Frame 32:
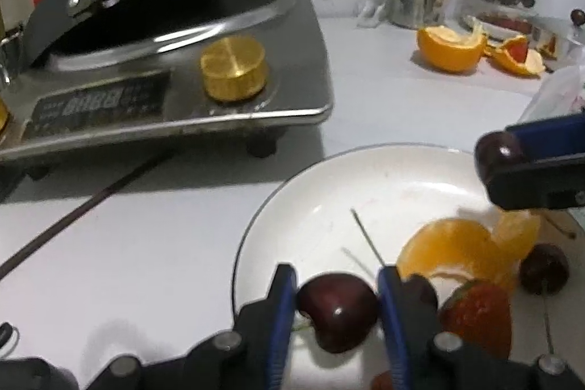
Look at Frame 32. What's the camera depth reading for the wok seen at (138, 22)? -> ~10.7 inches
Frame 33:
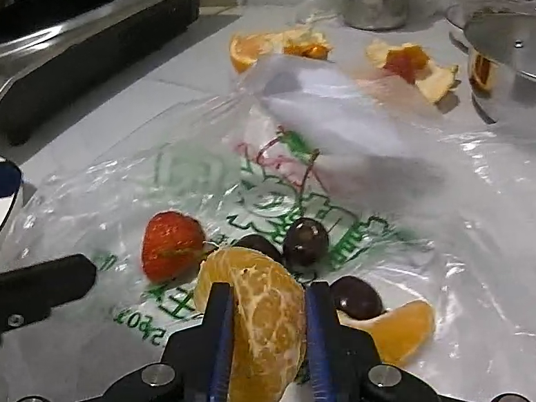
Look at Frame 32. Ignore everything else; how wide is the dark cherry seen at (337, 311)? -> ~0.9 inches
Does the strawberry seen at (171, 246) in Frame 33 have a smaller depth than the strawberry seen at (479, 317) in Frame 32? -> no
